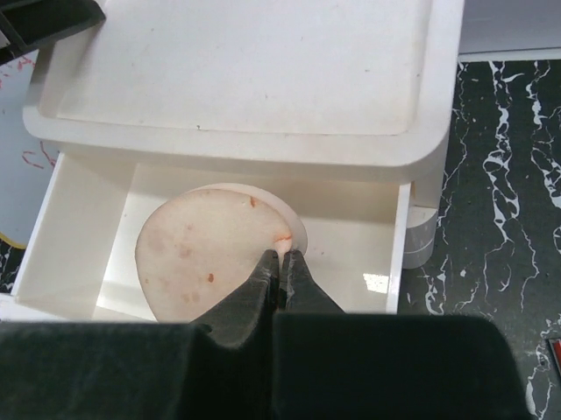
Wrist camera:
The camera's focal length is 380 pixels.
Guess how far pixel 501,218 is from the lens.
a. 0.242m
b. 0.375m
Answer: b
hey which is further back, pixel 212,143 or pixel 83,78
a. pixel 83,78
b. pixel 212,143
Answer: a
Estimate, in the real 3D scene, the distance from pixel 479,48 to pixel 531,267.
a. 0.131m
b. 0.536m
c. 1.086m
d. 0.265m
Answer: d
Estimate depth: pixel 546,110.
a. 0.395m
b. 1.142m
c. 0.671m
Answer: a
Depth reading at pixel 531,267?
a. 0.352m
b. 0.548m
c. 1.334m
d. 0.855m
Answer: a
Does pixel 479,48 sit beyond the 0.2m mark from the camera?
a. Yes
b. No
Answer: a
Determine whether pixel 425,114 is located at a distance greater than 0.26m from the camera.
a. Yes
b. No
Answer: b
